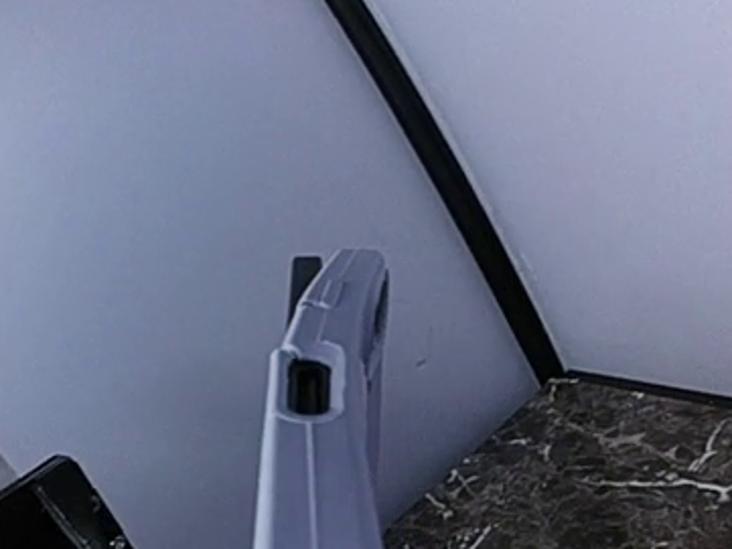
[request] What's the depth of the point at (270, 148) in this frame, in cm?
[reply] 76.4 centimeters.
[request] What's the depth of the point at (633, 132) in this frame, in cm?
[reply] 59.3 centimeters.
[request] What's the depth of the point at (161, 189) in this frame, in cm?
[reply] 70.9 centimeters.
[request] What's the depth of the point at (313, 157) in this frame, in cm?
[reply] 78.7 centimeters.
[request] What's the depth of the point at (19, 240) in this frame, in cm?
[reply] 64.1 centimeters.
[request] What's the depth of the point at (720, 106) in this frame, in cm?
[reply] 50.1 centimeters.
